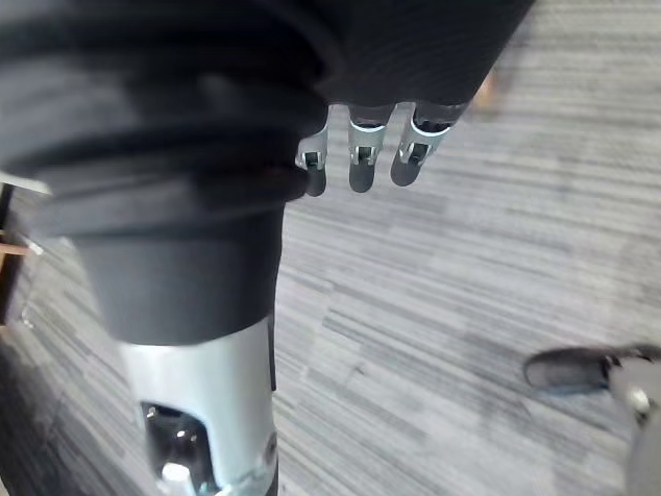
the point at x=564, y=29 z-depth (metres): 0.614
distance from camera to the point at x=593, y=149 (metres): 0.565
nearer of the point at x=361, y=229 and the point at x=629, y=220: point at x=629, y=220
the point at x=580, y=66 vs the point at x=49, y=371 farther: point at x=49, y=371
lens-to-point at x=371, y=253 distance (metres): 0.708
point-to-point distance the point at x=580, y=66–the point at x=49, y=371 (metres): 1.974
